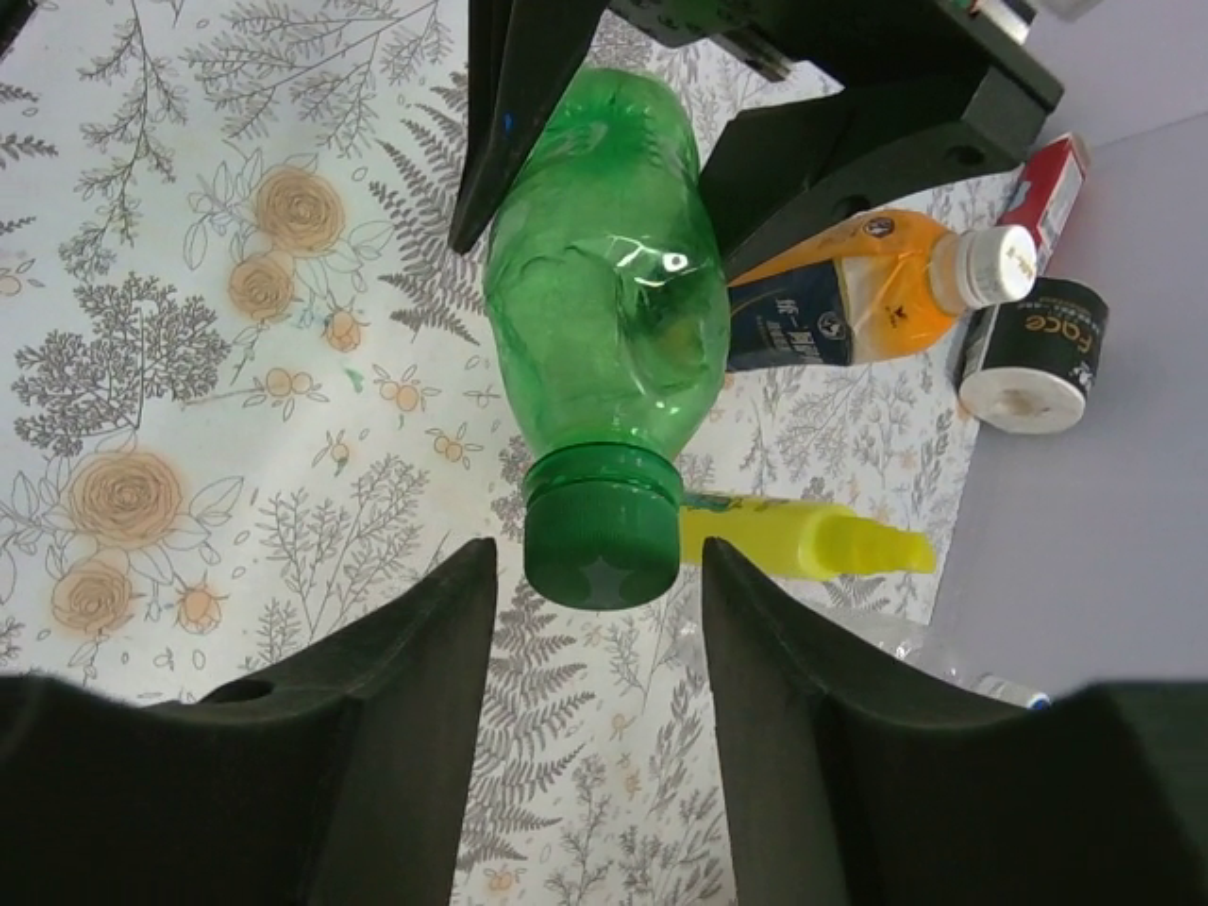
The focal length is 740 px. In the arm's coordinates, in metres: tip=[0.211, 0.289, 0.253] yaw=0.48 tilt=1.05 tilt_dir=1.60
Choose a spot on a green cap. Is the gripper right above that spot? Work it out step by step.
Green cap: at (604, 544)
Spot straight below the gripper: (597, 556)
Gap right in the image: about -0.008 m
Gap up in the image: about 0.003 m
Image right, in the arm's axes = (cos(yaw), sin(yaw)) = (cos(0.48), sin(0.48)) = (0.887, 0.462)
Image up, in the arm's axes = (-sin(yaw), cos(yaw)) = (-0.462, 0.887)
Move = gap right * image right + gap up * image up = -0.008 * (0.887, 0.462) + 0.003 * (-0.462, 0.887) = (-0.008, -0.001) m
Goal = tip + move = (0.211, 0.289) + (-0.008, -0.001) = (0.203, 0.288) m
Distance to move = sqrt((-0.008)^2 + (-0.001)^2) = 0.008 m
Lined up (within 0.02 m)? 0.008 < 0.02, so yes
